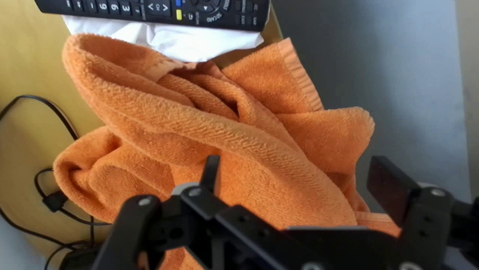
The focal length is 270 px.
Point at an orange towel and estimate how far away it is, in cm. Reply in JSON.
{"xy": [183, 111], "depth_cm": 17.2}
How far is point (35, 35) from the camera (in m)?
0.293
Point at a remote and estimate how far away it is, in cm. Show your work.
Position in the image: (226, 14)
Endpoints: (77, 15), (268, 15)
Size in the image = 268 - 77 = 191 px
Actual size ≈ 17.7 cm
Depth = focal length · actual size / size in the image = 270 · 17.7 / 191 = 25.0 cm
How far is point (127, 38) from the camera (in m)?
0.260
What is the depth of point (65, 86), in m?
0.313
